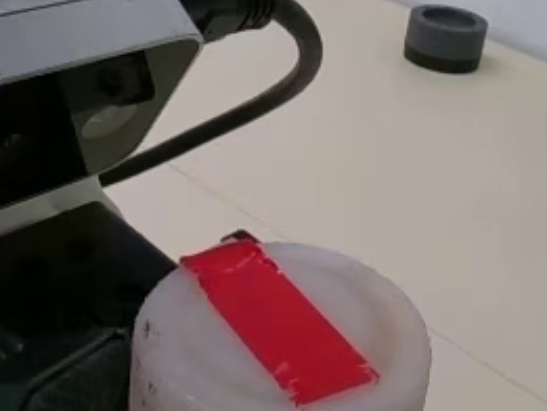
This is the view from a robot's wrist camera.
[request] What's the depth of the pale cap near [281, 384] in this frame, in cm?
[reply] That's 9.8 cm.
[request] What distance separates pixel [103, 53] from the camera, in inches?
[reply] 4.5 in, roughly.
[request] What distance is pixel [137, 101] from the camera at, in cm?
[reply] Around 13.4 cm.
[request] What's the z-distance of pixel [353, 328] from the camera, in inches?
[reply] That's 4.2 in.
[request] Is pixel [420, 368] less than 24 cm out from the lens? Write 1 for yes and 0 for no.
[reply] 1
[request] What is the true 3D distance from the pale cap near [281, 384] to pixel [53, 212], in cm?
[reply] I'd say 7.8 cm.
